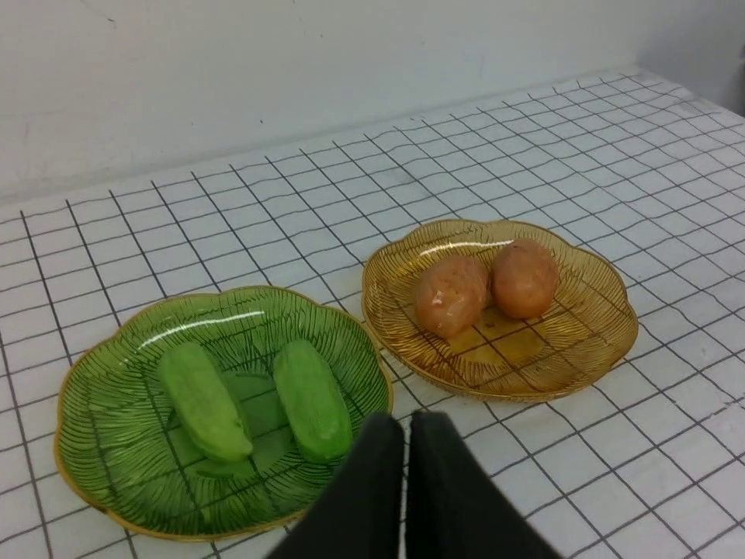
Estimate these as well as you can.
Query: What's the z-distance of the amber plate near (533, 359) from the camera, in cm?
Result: 63.2
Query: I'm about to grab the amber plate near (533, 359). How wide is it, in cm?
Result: 24.6
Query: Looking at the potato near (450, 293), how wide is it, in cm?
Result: 6.1
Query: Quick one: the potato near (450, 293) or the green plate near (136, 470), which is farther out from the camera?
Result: potato
